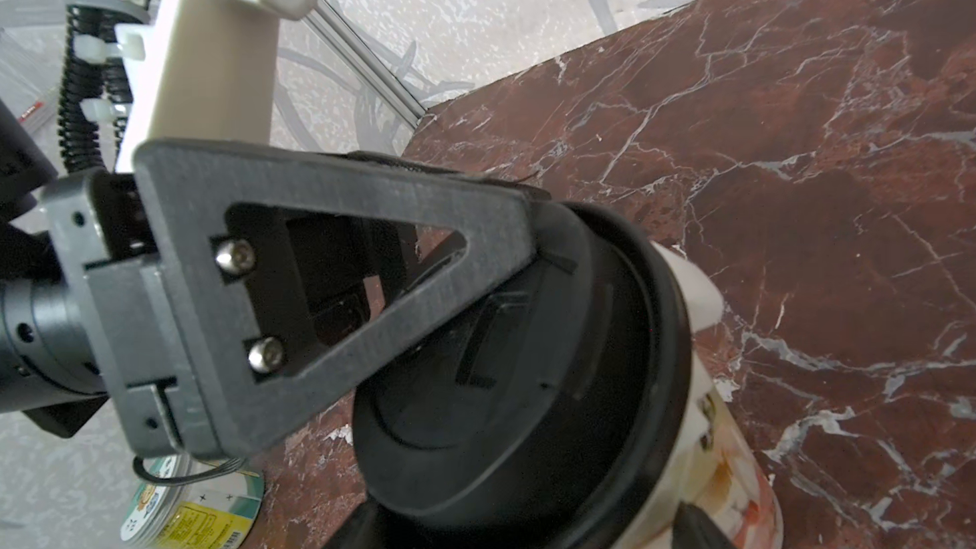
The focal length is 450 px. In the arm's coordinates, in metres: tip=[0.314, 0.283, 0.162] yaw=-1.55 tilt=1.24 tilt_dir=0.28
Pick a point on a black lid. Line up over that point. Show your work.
Black lid: at (515, 427)
Going straight down, the gripper lands at: (528, 522)
Gap right in the image ~ 0.013 m, after correcting for the viewing angle (in raw pixels, the point is left of the landing spot)
Gap up in the image ~ 0.010 m
Image right, in the arm's axes = (cos(yaw), sin(yaw)) = (cos(-1.55), sin(-1.55)) = (0.021, -1.000)
Image up, in the arm's axes = (-sin(yaw), cos(yaw)) = (1.000, 0.021)
Move = gap right * image right + gap up * image up = 0.013 * (0.021, -1.000) + 0.010 * (1.000, 0.021) = (0.010, -0.013) m
Goal = tip + move = (0.314, 0.283) + (0.010, -0.013) = (0.324, 0.270) m
Distance to move = sqrt(0.010**2 + (-0.013)**2) = 0.016 m
Lined up to begin with (within 0.02 m)? 0.016 < 0.02, so yes
